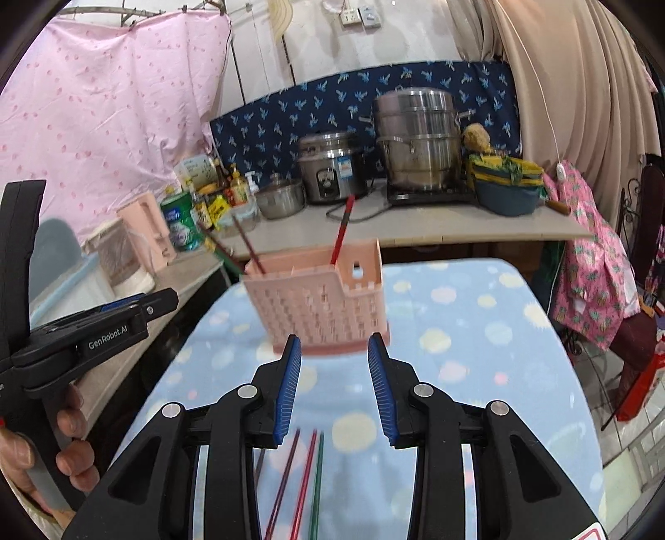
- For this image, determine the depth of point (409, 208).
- Somewhere near 75.7 centimetres.
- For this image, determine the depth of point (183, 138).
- Somewhere near 90.0 centimetres.
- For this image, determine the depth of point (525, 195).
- Somewhere near 53.1 centimetres.
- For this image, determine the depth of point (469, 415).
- Somewhere near 6.7 centimetres.
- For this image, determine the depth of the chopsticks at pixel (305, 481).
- Somewhere near 21.5 centimetres.
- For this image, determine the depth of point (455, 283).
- Somewhere near 45.4 centimetres.
